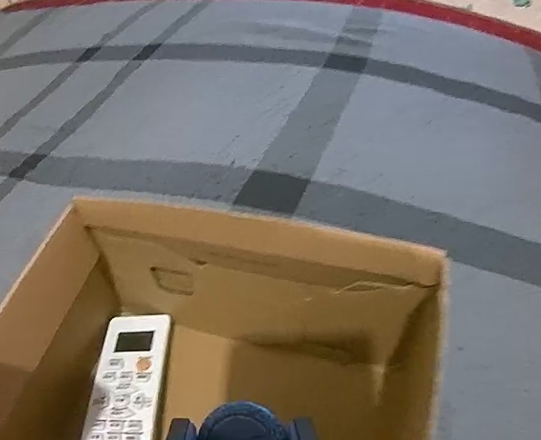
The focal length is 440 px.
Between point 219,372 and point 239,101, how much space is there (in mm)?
355

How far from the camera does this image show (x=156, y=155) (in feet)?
1.530

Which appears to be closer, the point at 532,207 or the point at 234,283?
the point at 234,283

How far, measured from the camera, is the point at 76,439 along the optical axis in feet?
0.800

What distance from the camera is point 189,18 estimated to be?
29.31 inches

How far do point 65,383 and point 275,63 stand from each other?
1.660 ft

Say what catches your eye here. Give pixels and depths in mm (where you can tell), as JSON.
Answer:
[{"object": "box", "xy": [422, 366]}, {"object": "remote", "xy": [125, 402], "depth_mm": 246}]

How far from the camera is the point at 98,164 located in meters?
0.467

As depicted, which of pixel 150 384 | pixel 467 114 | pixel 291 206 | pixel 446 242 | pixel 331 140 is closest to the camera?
pixel 150 384

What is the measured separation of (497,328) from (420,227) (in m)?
0.113

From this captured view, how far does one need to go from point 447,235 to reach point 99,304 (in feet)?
0.953

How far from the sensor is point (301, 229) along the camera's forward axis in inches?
8.58

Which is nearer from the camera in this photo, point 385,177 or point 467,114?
point 385,177

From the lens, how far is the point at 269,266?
9.52 inches

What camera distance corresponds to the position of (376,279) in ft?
0.733

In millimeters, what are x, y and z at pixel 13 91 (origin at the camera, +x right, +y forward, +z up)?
(-421, 635, 241)

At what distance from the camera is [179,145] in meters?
0.476

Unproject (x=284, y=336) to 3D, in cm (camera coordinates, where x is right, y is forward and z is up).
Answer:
(0.9, 28.3, -7.6)
